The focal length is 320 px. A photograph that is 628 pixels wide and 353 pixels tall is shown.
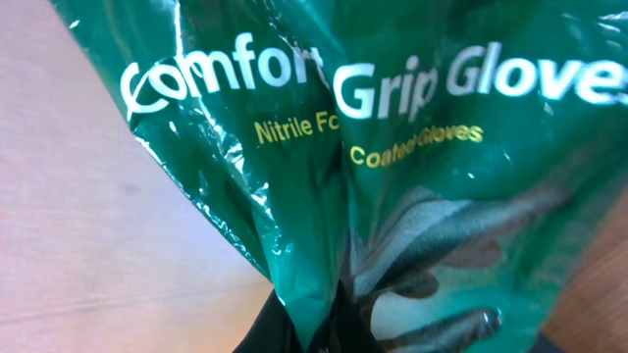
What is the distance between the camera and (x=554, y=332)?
0.18m

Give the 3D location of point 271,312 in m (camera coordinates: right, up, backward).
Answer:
(-0.009, -0.030, -0.070)

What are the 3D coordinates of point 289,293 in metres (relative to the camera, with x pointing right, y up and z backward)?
(-0.005, -0.026, -0.070)

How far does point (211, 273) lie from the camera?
0.21 m

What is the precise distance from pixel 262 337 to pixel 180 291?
0.17 metres

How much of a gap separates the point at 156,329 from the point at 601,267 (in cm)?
26.2

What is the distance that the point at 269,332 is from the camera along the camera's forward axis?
6.2cm

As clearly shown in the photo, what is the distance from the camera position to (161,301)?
20.3cm

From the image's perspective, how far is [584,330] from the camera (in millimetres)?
167

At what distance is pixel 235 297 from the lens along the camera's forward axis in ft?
0.75

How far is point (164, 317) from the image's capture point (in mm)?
208

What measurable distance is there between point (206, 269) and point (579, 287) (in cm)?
21.8

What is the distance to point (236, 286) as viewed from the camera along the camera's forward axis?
0.23m

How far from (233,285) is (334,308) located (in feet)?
0.56

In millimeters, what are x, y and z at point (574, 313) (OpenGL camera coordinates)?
(143, -75, -171)

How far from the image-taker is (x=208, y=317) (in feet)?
0.74
